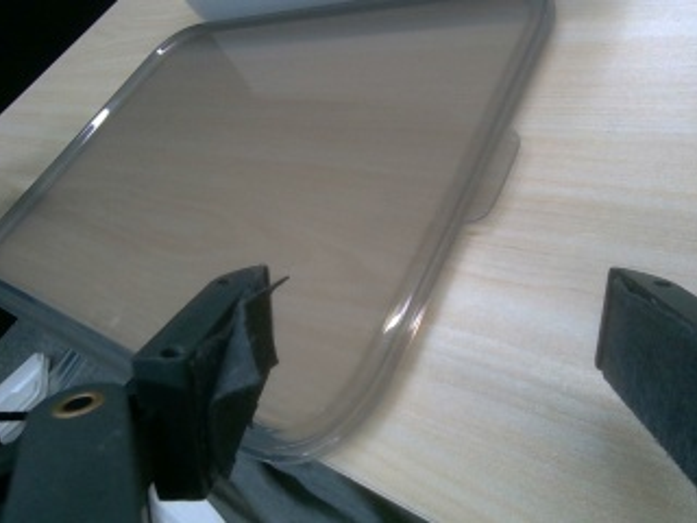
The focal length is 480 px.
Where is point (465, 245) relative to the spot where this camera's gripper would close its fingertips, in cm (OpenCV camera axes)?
(2.3, -1.2, 5.8)

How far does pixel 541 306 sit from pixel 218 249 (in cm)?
15.0

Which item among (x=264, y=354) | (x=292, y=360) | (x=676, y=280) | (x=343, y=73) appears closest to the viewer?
(x=264, y=354)

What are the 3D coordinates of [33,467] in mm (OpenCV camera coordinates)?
(-36, 24, 57)

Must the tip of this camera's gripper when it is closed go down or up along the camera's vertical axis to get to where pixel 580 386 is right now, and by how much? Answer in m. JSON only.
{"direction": "down", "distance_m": 0.029}

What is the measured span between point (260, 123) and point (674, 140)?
0.205 meters

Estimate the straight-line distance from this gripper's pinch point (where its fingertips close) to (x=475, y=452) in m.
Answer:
0.055

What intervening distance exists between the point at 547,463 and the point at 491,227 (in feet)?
0.264

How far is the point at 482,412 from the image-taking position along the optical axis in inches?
5.36

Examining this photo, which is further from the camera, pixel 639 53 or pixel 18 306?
pixel 18 306

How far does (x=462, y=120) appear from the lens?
202 millimetres

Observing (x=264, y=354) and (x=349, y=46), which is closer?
(x=264, y=354)

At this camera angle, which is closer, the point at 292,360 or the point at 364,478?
the point at 364,478

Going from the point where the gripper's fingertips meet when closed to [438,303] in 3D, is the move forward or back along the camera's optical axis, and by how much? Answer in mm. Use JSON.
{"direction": "forward", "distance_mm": 51}

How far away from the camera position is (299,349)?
0.586 feet

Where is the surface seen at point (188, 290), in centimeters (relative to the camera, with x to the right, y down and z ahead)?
(-7.3, 1.4, 22.4)

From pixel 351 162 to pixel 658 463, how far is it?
0.164m

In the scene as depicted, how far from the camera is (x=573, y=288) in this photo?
0.467ft

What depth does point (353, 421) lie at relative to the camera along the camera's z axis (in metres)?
0.153

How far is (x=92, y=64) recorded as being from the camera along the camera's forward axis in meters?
0.451

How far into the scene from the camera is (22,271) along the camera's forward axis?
0.994 ft

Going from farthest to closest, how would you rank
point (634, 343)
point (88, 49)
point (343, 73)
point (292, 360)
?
point (88, 49) → point (343, 73) → point (292, 360) → point (634, 343)

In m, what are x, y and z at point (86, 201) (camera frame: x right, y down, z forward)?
(-0.166, -0.038, 0.316)

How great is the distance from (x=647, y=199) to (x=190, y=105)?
0.280 metres

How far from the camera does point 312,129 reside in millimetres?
248

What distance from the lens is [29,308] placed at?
27.6 cm

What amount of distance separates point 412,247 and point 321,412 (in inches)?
2.69
